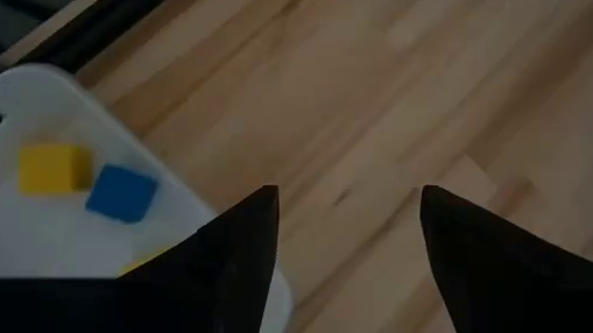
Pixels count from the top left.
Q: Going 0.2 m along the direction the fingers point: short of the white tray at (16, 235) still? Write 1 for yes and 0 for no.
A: 0
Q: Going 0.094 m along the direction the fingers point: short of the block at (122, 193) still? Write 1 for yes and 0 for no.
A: 1
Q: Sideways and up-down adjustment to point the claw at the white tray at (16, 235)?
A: That's 0.218 m to the left and 0.093 m down.
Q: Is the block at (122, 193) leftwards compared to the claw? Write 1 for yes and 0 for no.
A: 1
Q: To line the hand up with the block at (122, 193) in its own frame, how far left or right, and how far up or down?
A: To center the block at (122, 193) on the tool axis, the gripper moves 0.142 m to the left and 0.064 m down.
